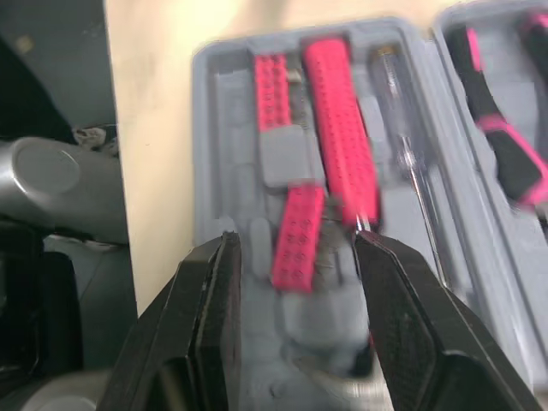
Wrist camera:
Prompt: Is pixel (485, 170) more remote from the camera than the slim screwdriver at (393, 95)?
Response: No

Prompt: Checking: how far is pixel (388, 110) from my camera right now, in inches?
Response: 6.7in.

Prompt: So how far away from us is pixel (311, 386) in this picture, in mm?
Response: 132mm from the camera.

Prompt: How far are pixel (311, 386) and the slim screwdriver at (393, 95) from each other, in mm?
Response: I'd say 140mm.

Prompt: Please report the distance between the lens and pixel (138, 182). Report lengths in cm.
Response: Roughly 18.0cm.

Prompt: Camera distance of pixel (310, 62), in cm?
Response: Estimated at 17.7cm.

